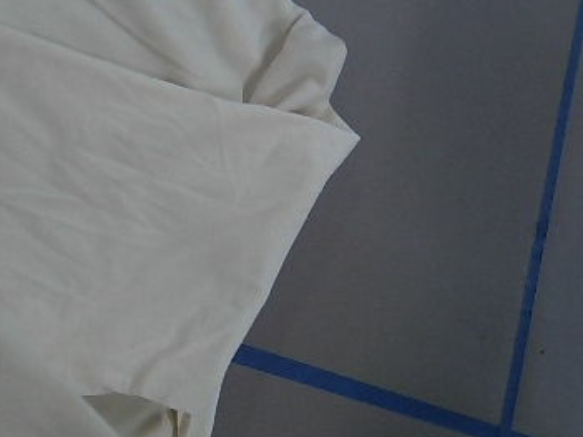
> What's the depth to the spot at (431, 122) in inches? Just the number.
17.6
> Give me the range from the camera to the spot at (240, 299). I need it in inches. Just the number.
13.1
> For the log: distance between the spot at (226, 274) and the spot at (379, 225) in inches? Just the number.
4.5
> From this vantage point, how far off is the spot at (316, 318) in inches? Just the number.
15.3
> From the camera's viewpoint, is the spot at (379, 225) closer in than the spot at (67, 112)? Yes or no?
no
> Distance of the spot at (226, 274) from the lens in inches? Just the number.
13.2
